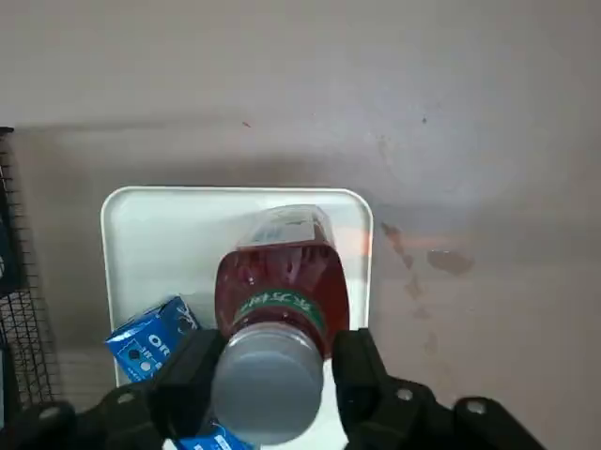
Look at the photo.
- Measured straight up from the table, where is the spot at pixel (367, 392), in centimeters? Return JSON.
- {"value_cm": 26.2}
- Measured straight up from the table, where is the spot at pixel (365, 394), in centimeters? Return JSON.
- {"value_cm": 26.2}
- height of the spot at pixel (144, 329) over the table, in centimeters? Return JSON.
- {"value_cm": 5.7}
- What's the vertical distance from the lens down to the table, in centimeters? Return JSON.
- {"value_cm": 35.9}
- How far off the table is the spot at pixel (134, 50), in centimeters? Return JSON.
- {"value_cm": 0.0}
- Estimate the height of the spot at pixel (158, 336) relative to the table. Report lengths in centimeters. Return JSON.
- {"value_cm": 5.7}
